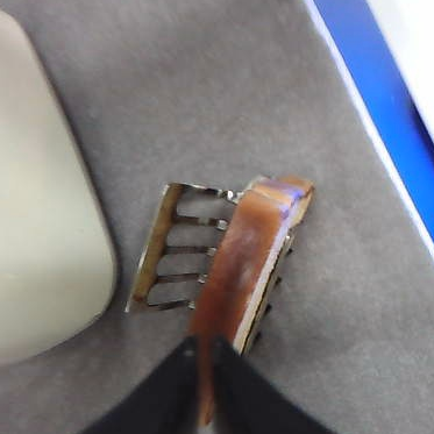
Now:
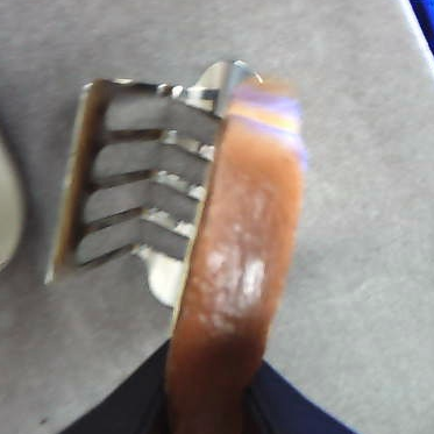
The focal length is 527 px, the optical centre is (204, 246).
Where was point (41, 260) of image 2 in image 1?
[124, 317]
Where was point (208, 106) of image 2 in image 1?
hidden
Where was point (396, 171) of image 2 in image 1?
[374, 261]
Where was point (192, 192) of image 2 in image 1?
hidden
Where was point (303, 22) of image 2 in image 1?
[308, 159]
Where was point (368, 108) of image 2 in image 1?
[353, 216]
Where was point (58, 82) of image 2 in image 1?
[149, 194]
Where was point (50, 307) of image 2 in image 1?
[126, 354]
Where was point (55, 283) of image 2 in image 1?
[132, 335]
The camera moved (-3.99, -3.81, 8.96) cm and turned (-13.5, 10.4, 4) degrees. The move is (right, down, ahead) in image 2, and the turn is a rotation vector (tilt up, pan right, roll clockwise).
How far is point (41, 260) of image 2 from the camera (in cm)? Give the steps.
In image 1: (124, 317)
Lens distortion: small
Without the rotation = (124, 317) rotated by (13.5, -10.4, -4) degrees = (24, 201)
Shift in y = 201 - 260 = -59 px
Pixels from centre = 201 - 246 = -45 px
Depth = (focal length · move down - pixels from centre · move ahead) / shift = (527 · (-3.81) - (-45) · 8.96) / (-59) = (-2007.87 - (-403.2)) / (-59) = -1604.67 / (-59) = 27.2 cm
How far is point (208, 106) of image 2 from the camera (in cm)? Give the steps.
In image 1: hidden, so can't triangulate
Depth by eye ≈ 22.9 cm
